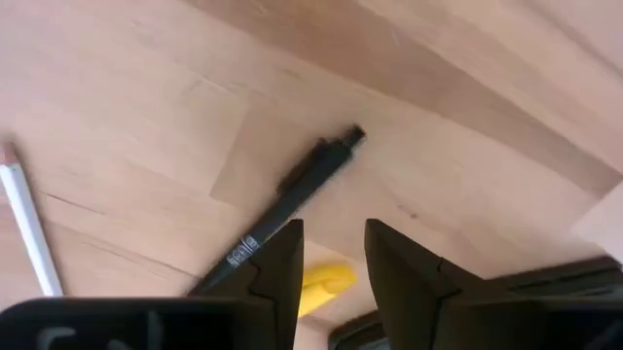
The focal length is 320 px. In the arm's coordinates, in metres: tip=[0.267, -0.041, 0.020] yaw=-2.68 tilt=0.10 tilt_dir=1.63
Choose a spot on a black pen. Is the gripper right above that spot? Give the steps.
Black pen: pixel (291, 206)
Going straight down, the gripper lands at: (336, 192)
Error right in the picture ≈ -0.019 m
Error up in the picture ≈ -0.004 m
Picture right, in the arm's axes = (cos(yaw), sin(yaw)) = (cos(-2.68), sin(-2.68)) = (-0.895, -0.445)
Picture up, in the arm's axes = (-sin(yaw), cos(yaw)) = (0.445, -0.895)
Move = error right × picture right + error up × picture up = -0.019 × (-0.895, -0.445) + (-0.004) × (0.445, -0.895) = (0.015, 0.012) m
Target = tip + move = (0.267, -0.041) + (0.015, 0.012) = (0.282, -0.029) m
Distance to move = √(0.015² + 0.012²) = 0.019 m
Lined up (within 0.02 m)? 0.019 < 0.02, so yes
